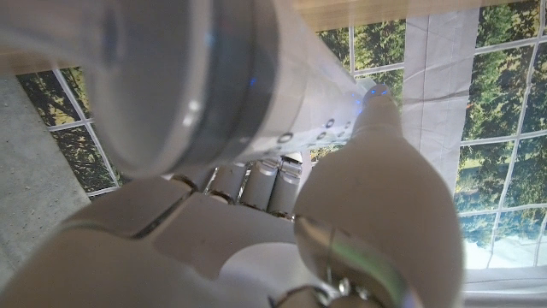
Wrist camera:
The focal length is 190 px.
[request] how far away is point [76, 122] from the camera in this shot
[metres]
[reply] 0.527 metres
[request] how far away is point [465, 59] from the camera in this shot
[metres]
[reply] 0.428 metres
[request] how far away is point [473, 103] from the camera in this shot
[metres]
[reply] 0.455 metres
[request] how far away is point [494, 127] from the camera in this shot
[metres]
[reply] 0.469 metres
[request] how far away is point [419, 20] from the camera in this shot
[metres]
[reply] 0.409 metres
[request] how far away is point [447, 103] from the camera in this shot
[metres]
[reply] 0.456 metres
